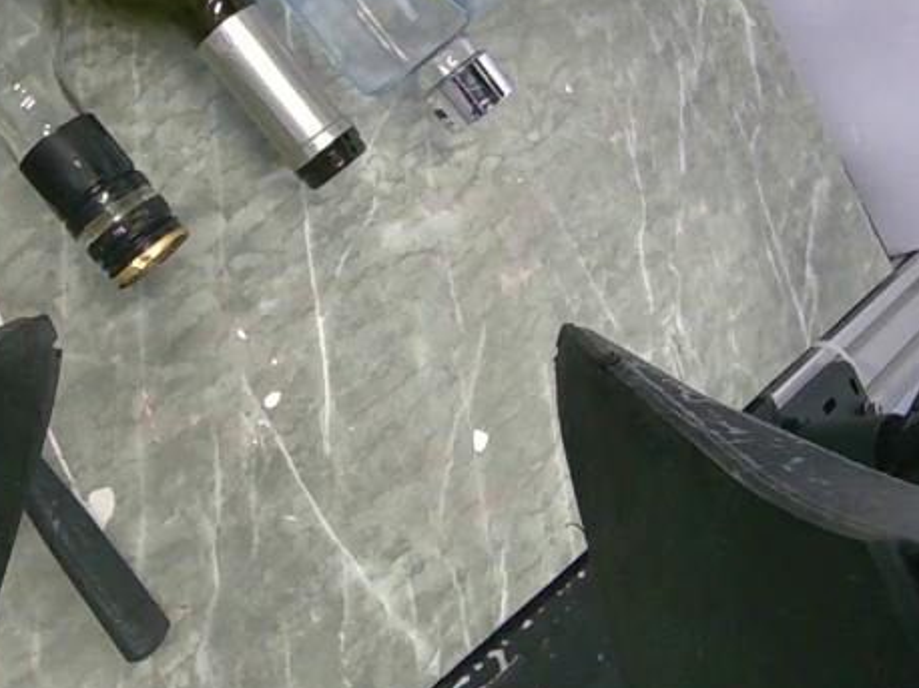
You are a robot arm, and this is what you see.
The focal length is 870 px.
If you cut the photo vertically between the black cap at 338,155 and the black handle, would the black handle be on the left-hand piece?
yes

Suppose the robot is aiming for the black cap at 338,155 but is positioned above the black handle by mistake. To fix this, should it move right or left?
right

